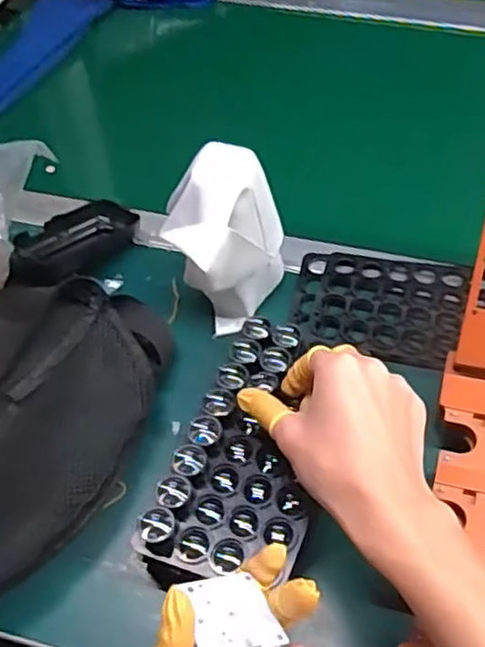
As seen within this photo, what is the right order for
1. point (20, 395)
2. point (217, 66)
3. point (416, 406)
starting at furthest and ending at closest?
point (217, 66)
point (20, 395)
point (416, 406)

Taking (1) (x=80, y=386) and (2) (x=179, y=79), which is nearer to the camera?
(1) (x=80, y=386)

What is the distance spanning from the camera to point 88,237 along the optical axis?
620 millimetres

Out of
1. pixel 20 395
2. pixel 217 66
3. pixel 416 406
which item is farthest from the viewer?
pixel 217 66

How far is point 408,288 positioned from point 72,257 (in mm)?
289

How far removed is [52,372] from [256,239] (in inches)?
7.15

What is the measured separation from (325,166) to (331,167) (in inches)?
0.41

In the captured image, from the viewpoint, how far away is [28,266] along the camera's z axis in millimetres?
562

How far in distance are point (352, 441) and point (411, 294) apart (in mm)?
235

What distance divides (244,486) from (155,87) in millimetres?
741

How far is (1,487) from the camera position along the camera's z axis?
443 millimetres

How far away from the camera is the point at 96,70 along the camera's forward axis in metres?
0.988

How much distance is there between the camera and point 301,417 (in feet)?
1.251

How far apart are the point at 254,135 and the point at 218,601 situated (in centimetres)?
85.5

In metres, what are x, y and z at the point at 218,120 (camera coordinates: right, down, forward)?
(-0.033, -0.302, 1.041)

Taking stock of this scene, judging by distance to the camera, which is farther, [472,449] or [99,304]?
[99,304]

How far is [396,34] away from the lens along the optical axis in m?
0.930

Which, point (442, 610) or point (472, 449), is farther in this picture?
point (472, 449)

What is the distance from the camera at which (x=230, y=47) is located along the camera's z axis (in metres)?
0.952

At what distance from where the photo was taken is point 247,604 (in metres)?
0.319

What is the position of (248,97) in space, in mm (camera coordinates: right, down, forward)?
(12, -329, 1015)

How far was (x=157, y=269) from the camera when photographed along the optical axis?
0.608m

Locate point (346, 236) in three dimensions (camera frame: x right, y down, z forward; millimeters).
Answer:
(179, -145, 1131)
